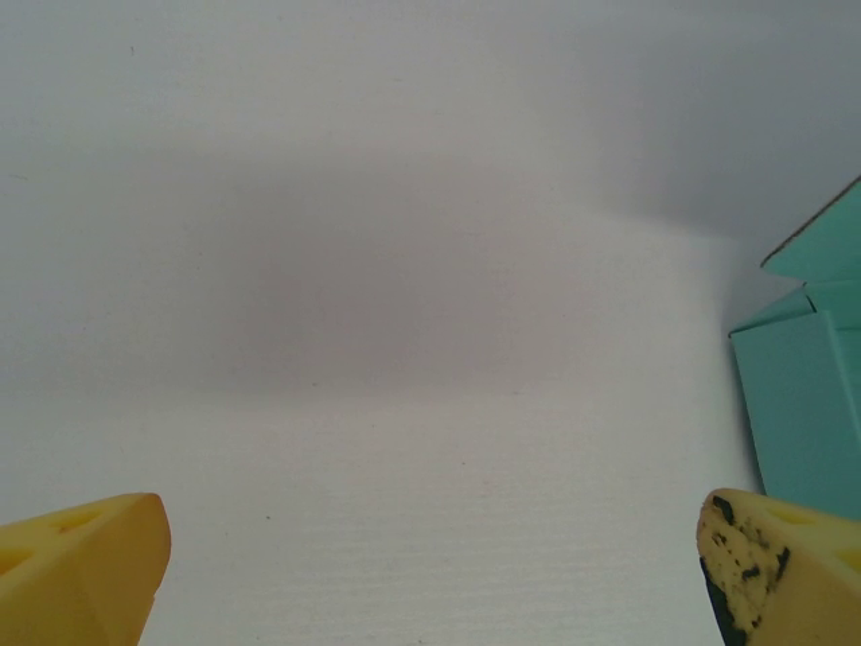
jaw tips to the paper box at 797,349 forward along the gripper's pointing direction - 0.107m
end effector lateral offset to the paper box at 797,349 - right: 0.137m
